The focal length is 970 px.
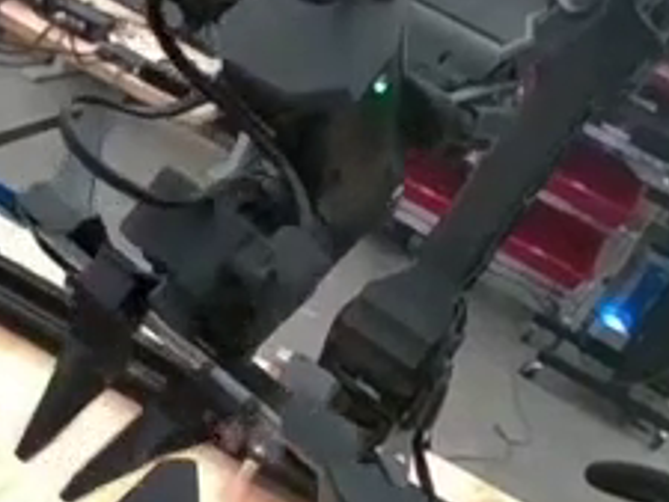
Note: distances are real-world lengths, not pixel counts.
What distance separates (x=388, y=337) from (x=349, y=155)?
281mm

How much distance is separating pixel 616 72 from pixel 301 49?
303 mm

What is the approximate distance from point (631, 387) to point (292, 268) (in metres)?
3.80

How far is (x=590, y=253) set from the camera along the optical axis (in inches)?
174.09

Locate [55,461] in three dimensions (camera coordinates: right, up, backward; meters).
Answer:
(-0.180, -0.136, -0.594)

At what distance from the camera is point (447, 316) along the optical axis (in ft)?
2.19

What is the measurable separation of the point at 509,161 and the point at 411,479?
0.26 m

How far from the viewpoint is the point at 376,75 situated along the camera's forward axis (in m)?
0.37

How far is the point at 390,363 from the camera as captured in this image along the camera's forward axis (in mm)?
662

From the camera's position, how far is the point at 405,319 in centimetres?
66.2

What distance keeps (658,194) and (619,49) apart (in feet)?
11.35

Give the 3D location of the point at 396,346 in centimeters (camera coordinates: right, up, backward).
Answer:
(3.9, -6.5, -65.9)

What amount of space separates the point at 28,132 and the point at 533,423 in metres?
2.17

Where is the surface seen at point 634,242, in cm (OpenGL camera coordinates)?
(119.5, 2.3, -418.9)

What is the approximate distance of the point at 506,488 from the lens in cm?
296.0

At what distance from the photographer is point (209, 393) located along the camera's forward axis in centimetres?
38.6

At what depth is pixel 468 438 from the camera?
3.16 meters

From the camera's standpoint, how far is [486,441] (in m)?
3.20
